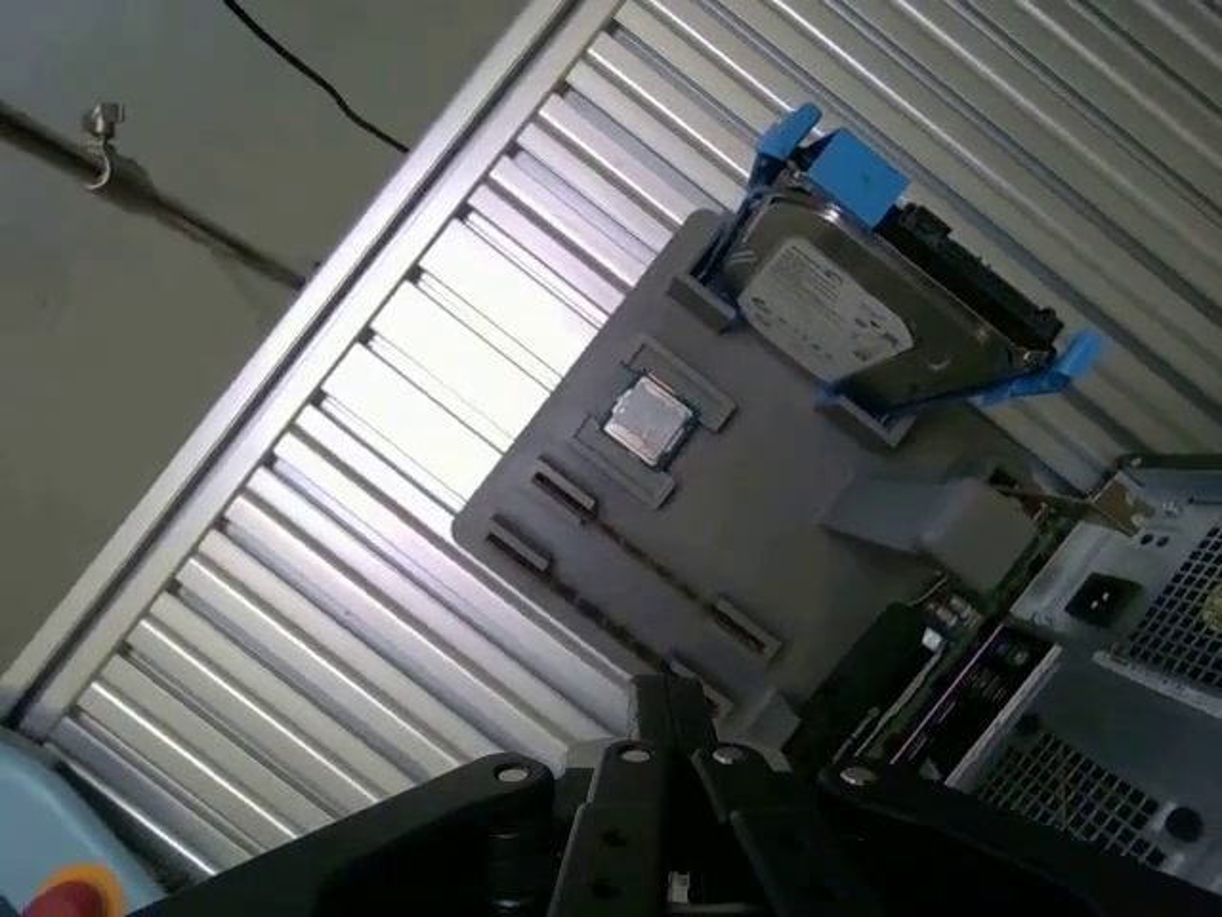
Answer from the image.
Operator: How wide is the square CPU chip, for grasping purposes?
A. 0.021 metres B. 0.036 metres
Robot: B. 0.036 metres
